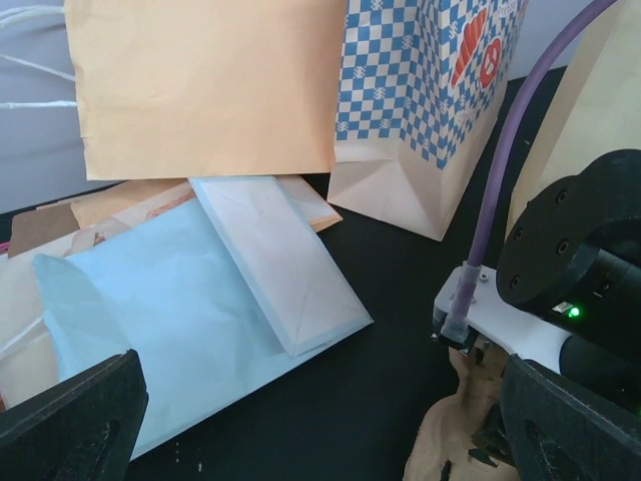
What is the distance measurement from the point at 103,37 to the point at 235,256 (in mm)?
216

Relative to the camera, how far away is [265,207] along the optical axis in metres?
0.419

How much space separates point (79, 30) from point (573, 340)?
1.365 feet

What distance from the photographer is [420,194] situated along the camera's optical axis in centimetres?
43.6

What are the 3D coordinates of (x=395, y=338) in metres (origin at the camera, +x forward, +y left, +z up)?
(0.380, -0.070, -0.092)

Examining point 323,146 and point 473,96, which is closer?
point 473,96

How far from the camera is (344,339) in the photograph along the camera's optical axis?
382 mm

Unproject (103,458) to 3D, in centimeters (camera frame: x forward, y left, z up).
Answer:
(8.1, 4.6, -4.5)

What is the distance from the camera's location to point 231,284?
379 millimetres

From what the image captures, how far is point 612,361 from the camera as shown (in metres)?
0.183

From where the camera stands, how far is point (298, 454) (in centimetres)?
31.8

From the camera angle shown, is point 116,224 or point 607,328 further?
point 116,224

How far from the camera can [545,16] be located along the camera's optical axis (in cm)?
64.1

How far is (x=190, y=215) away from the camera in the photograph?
0.408 m

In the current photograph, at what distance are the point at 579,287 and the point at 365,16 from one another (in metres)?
0.296

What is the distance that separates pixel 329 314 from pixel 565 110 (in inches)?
10.42

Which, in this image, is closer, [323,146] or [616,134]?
[616,134]

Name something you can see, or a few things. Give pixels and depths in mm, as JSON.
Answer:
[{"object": "carrier", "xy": [451, 451], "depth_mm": 297}]
